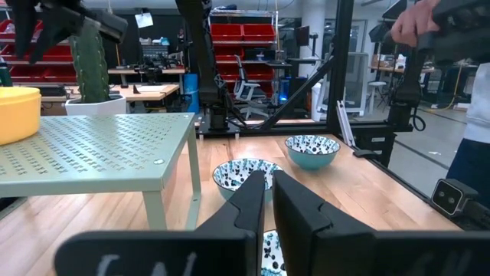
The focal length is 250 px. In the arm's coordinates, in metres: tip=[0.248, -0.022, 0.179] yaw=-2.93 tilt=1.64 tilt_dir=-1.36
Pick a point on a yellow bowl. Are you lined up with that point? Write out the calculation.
Yellow bowl: pixel (19, 98)
Where the gripper would land, going straight down: below the picture
Error right in the picture: about -0.266 m
Error up in the picture: about 0.176 m
Picture right, in the arm's axes = (cos(yaw), sin(yaw)) = (cos(-2.93), sin(-2.93)) = (-0.978, -0.210)
Picture up, in the arm's axes = (-sin(yaw), cos(yaw)) = (0.210, -0.978)
Move = error right * picture right + error up * picture up = -0.266 * (-0.978, -0.210) + 0.176 * (0.210, -0.978) = (0.297, -0.116) m
New position = tip + move = (0.248, -0.022) + (0.297, -0.116) = (0.545, -0.138) m
Distance to move = sqrt(0.297^2 + (-0.116)^2) = 0.319 m
Lined up (within 0.02 m)? 0.319 >= 0.02, so no
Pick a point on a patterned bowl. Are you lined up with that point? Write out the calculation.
Patterned bowl: pixel (315, 156)
Where the gripper would land, going straight down: below the picture
Error right in the picture: about 0.127 m
Error up in the picture: about 0.366 m
Picture right, in the arm's axes = (cos(yaw), sin(yaw)) = (cos(-2.93), sin(-2.93)) = (-0.978, -0.210)
Picture up, in the arm's axes = (-sin(yaw), cos(yaw)) = (0.210, -0.978)
Move = error right * picture right + error up * picture up = 0.127 * (-0.978, -0.210) + 0.366 * (0.210, -0.978) = (-0.047, -0.385) m
New position = tip + move = (0.248, -0.022) + (-0.047, -0.385) = (0.201, -0.407) m
Distance to move = sqrt((-0.047)^2 + (-0.385)^2) = 0.388 m
Lined up (within 0.02 m)? 0.388 >= 0.02, so no
